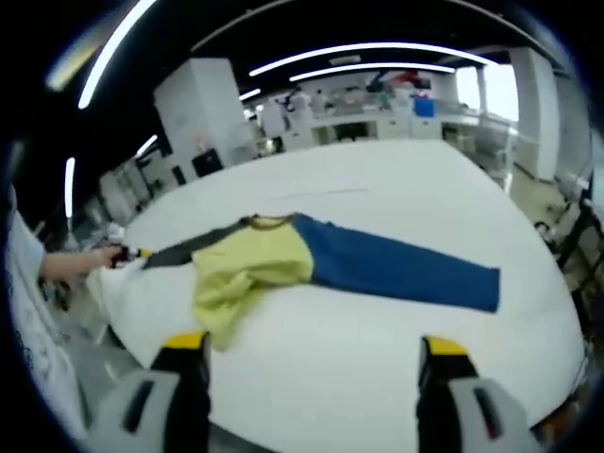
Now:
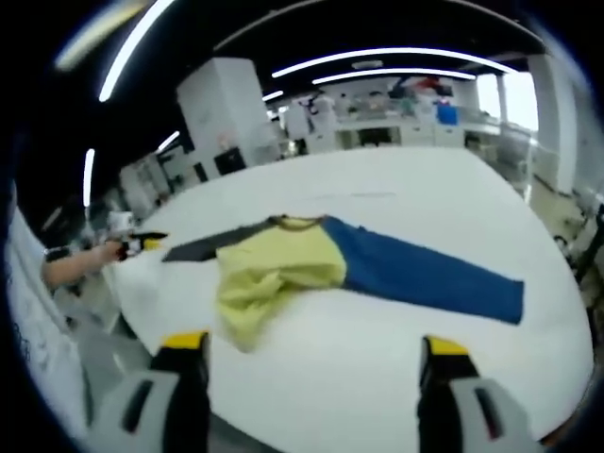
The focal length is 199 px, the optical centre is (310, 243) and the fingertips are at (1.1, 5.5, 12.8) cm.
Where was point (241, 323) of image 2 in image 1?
[214, 323]
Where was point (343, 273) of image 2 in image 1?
[311, 269]
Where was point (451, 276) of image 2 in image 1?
[423, 267]
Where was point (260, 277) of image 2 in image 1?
[230, 278]
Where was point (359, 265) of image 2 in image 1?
[327, 261]
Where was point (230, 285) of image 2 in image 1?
[205, 287]
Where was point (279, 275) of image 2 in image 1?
[248, 274]
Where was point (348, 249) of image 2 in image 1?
[317, 246]
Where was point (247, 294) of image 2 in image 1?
[218, 295]
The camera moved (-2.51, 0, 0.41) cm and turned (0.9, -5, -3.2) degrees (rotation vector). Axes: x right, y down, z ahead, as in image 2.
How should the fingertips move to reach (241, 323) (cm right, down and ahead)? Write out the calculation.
Match in image 1: (214, 323)
Lens distortion: too large to triangulate
Estimated depth ≈ 23.9 cm
Right of the camera ≈ -9.2 cm
Down from the camera ≈ 10.7 cm
Offset = (right, down, depth) − fingertips = (-9.2, 10.7, 23.9) − (1.1, 5.5, 12.8) = (-10.3, 5.2, 11.1) cm
Would closing now pinch that exact spot? no
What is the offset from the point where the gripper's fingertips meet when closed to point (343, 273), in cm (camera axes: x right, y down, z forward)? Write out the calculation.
Match in image 1: (311, 269)
Lens distortion: too large to triangulate
Estimated depth ≈ 30.7 cm
Right of the camera = (x − centre x) × depth ÷ focal length = (343 − 310) × 30.7 ÷ 199 = 5.1 cm
Down from the camera = (y − centre y) × depth ÷ focal length = (273 − 243) × 30.7 ÷ 199 = 4.6 cm
Offset = (right, down, depth) − fingertips = (5.1, 4.6, 30.7) − (1.1, 5.5, 12.8) = (4.0, -0.9, 17.9) cm
Would closing now pinch that exact spot? no
